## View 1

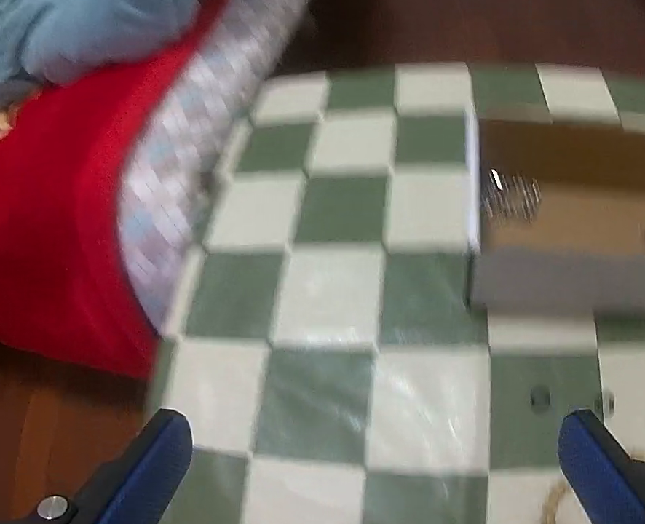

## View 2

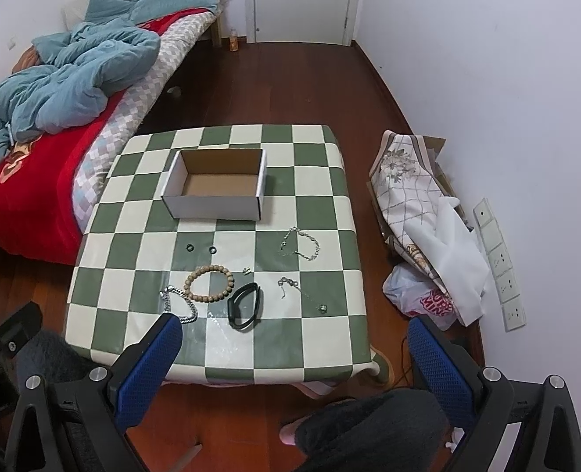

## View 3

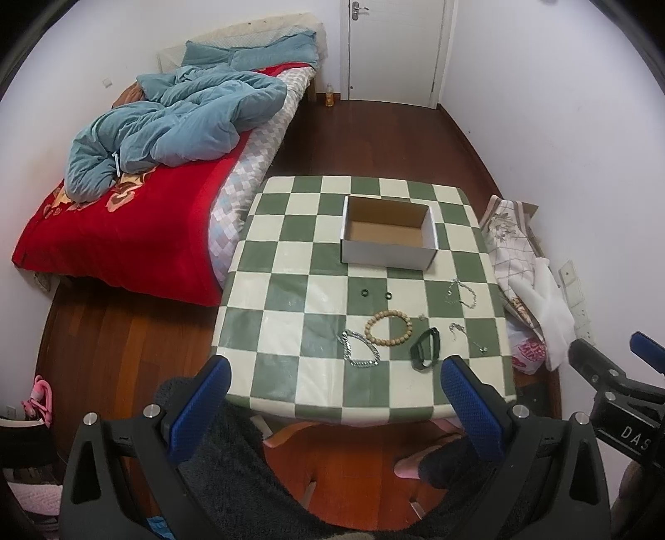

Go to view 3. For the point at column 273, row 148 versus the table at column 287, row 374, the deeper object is the point at column 273, row 148.
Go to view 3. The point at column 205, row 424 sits 3 in from the camera.
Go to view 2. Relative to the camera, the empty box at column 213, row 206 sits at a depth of 18 in.
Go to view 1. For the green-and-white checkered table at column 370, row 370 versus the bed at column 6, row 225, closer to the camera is the green-and-white checkered table.
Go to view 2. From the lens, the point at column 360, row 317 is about 16 in away.
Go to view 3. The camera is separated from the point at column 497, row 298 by 18 in.
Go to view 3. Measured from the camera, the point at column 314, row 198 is 24 in away.
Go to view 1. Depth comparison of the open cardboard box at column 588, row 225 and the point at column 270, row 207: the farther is the point at column 270, row 207.
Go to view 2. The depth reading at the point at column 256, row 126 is 25 in.
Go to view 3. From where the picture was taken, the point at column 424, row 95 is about 73 in away.
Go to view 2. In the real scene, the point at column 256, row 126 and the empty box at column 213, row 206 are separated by 11 in, point to point.
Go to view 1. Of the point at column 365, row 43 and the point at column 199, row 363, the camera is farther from the point at column 365, row 43.
